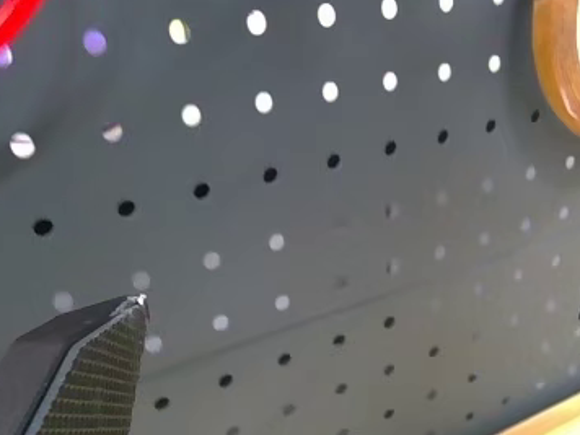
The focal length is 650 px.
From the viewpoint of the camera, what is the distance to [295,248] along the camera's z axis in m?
0.208

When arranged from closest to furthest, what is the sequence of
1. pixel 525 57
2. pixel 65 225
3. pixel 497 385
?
1. pixel 65 225
2. pixel 525 57
3. pixel 497 385

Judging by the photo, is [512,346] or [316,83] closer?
[316,83]

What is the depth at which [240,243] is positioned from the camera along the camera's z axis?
19.8 centimetres

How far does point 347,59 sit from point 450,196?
2.69 inches

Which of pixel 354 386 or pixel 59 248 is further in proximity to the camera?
pixel 354 386

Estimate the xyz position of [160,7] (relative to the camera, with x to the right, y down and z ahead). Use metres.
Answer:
(-0.031, -0.051, 0.161)

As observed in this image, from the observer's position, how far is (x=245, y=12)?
172 mm

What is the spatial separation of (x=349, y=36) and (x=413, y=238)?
0.255 ft

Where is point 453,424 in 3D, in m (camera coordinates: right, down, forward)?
(0.074, 0.094, 0.283)

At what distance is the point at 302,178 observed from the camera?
19.9 centimetres

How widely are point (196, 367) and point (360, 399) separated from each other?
0.076 meters

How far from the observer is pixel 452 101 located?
214 mm

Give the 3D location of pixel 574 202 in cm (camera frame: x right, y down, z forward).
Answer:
(11.7, -0.6, 26.0)

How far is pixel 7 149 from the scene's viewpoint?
0.155m

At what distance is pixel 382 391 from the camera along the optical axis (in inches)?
10.00

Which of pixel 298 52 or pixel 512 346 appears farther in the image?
pixel 512 346

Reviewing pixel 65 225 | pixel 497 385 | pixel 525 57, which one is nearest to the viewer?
pixel 65 225

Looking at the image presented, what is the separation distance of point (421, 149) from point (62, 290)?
12.1 centimetres

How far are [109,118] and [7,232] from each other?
0.038 meters

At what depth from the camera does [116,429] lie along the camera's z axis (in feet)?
0.290

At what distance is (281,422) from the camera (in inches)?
9.31

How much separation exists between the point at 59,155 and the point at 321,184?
7.9cm
